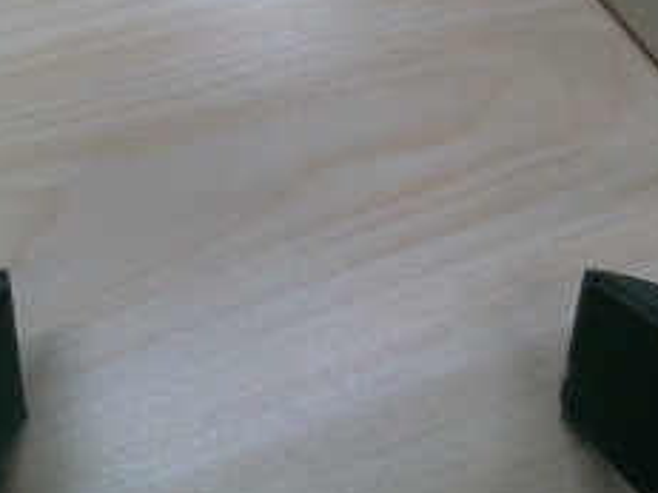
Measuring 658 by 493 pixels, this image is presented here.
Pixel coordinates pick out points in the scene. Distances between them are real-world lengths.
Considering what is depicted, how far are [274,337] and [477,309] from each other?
47 millimetres

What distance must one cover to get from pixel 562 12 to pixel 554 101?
1.49 inches

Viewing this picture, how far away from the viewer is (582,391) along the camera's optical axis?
10.4 cm

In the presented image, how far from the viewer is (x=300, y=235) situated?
0.153 m

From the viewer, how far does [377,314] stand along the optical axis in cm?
14.5

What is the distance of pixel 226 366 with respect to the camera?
0.134 m

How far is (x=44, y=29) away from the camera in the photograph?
6.97 inches

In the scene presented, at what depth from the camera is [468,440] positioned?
134 millimetres

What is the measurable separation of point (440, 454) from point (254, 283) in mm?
54

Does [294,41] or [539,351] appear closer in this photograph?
[539,351]

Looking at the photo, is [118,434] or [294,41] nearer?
[118,434]

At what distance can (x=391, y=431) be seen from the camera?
5.20 inches

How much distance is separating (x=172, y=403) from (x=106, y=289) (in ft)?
0.105

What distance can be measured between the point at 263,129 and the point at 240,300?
0.051 m

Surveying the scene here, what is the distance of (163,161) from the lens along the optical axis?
0.159 m

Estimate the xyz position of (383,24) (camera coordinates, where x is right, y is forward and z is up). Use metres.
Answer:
(0.016, 0.194, 0.067)

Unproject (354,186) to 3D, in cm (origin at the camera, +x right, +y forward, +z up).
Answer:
(0.6, 16.2, 1.5)

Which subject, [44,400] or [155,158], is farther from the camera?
[155,158]

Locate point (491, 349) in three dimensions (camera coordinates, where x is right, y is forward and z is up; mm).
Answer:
(35, 145, -23)

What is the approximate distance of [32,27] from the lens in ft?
0.580

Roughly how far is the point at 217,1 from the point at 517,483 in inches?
6.13
